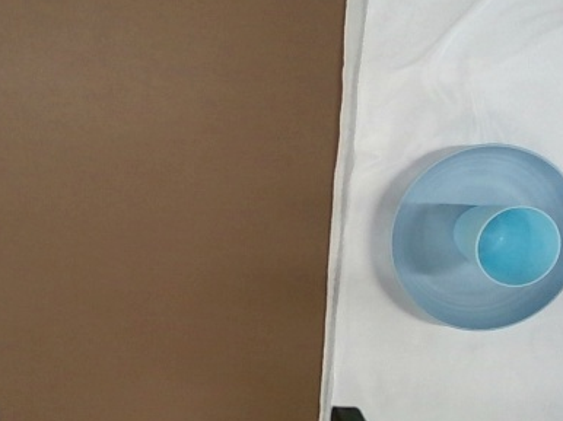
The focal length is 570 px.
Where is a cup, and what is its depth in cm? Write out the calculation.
Location: (509, 241)
Edges: (507, 206), (507, 286)
Size in the image = 286 − 206 = 80 px
True size ≈ 7.9 cm
Depth = focal length × true size ÷ size in the image = 570 × 7.9 ÷ 80 = 56.3 cm
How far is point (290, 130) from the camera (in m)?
0.599
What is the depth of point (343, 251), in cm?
61.8
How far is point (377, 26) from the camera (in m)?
0.577
